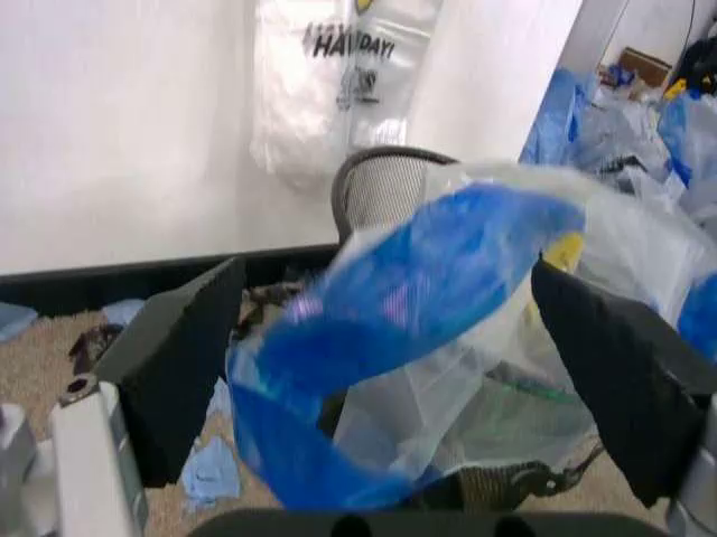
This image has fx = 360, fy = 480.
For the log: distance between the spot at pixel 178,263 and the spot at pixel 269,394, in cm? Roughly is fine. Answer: Close to 43 cm.
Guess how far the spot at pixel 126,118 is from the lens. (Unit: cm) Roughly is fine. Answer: Roughly 39 cm.
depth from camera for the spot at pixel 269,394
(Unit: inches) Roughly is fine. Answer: That's 5 in.
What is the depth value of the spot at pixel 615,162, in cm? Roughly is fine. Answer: Looks like 89 cm.
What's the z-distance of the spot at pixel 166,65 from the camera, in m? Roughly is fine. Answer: It's 0.39 m away.
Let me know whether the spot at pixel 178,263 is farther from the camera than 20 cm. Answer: yes
